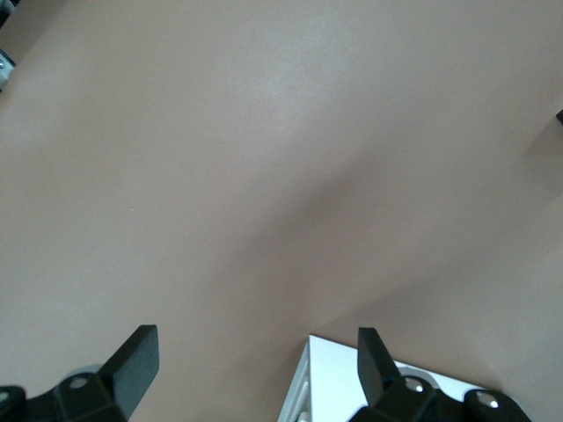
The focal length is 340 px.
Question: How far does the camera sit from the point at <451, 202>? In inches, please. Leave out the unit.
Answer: 18.5

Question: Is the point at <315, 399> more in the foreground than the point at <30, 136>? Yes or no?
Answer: yes

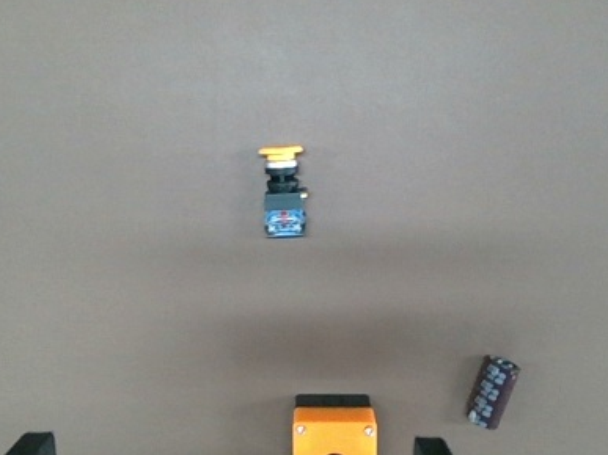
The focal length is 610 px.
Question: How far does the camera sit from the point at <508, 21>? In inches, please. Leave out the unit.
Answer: 21.1

